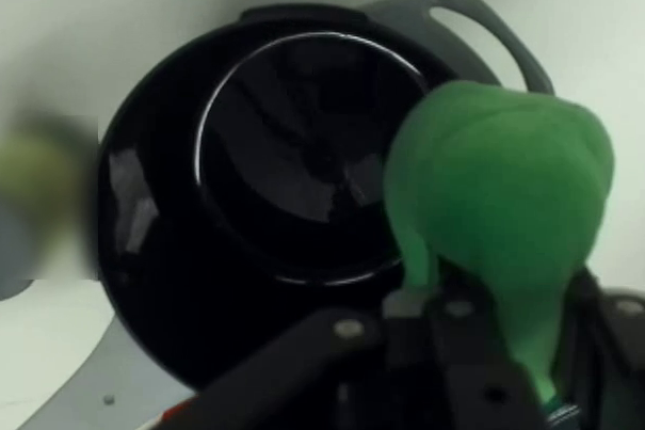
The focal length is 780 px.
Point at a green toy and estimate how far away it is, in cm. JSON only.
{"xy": [502, 184], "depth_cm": 14.9}
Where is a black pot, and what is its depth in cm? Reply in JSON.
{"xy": [293, 184], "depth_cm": 28.6}
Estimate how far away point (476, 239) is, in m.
0.149
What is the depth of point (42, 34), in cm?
28.3
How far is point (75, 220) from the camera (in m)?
0.272
